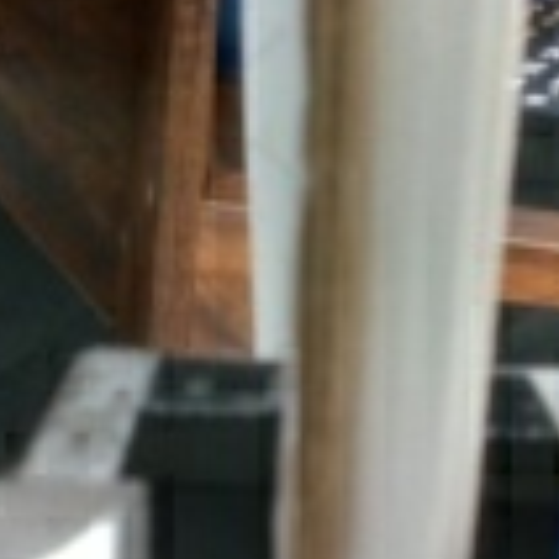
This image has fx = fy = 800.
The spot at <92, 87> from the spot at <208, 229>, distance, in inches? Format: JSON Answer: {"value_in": 4.6}
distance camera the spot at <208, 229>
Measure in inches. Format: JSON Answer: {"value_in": 12.2}
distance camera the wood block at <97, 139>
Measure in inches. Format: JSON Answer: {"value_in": 14.9}
